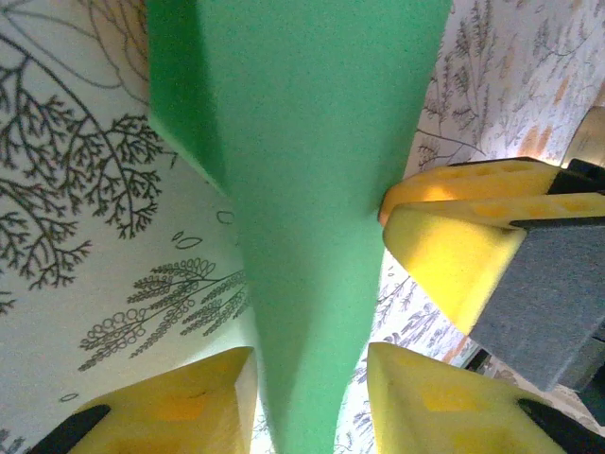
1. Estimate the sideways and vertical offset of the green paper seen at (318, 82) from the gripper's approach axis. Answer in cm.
right 0.1 cm, then up 6.4 cm
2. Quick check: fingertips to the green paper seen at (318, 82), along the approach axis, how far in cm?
2.8 cm
